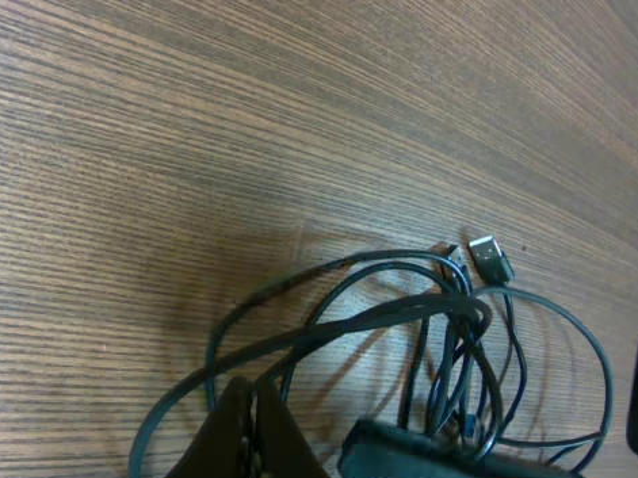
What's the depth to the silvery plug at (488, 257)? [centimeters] 23.3 cm from the camera.
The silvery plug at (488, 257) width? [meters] 0.017 m
